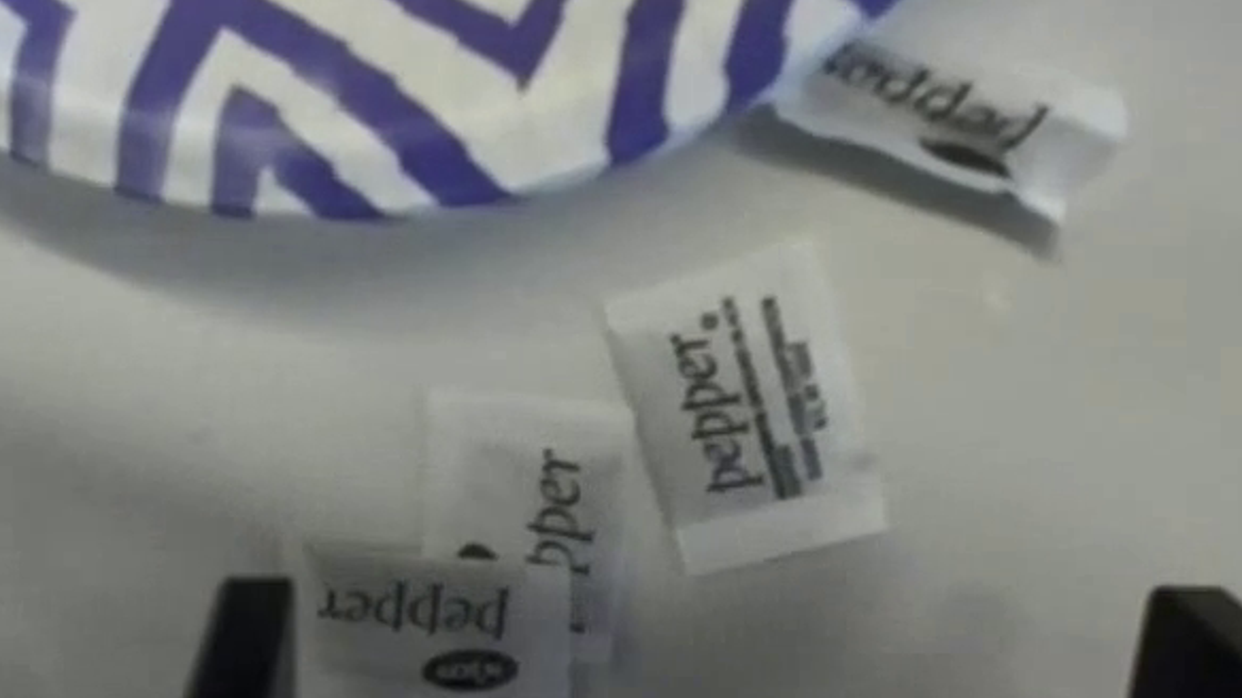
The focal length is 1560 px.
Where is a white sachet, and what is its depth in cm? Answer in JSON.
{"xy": [730, 352], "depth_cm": 18.5}
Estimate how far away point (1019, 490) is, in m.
0.190
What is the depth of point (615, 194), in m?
0.179
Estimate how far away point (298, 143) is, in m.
0.143
